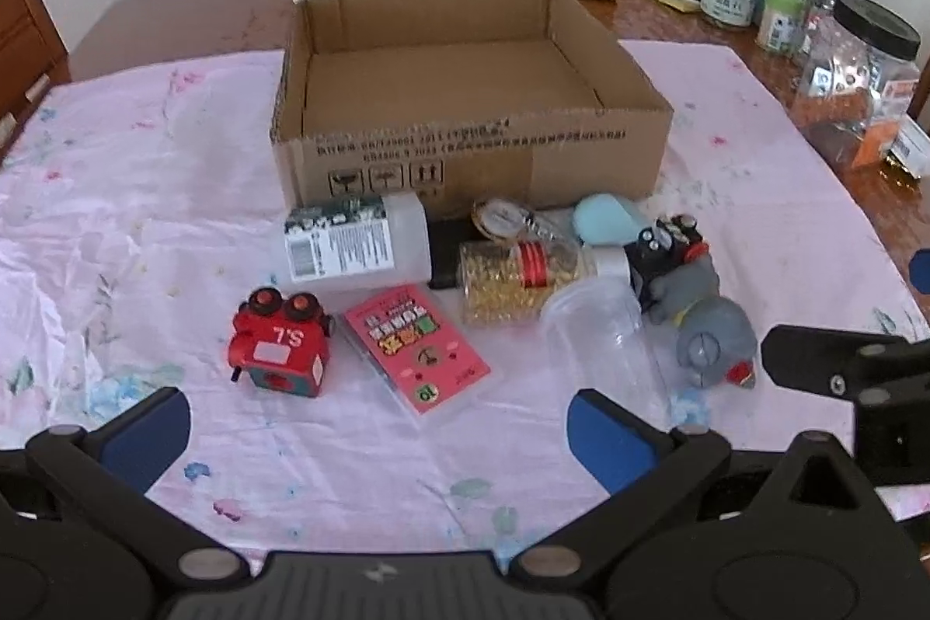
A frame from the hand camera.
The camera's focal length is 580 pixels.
Query: If you cut the picture in two and binned the half without the red toy train, which half, left or right, did you bin?
Result: right
Query: Starting at the pink card pack in the picture, which horizontal direction leads away from the red toy train, right or left?
Result: right
